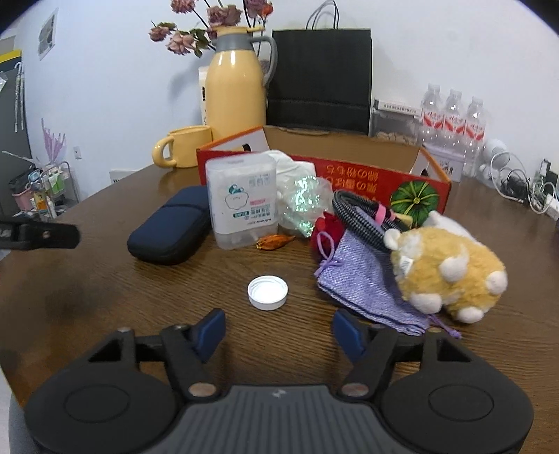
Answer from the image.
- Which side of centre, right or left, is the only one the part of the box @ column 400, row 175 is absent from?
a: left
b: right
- a
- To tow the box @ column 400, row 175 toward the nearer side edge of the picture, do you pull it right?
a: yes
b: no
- a
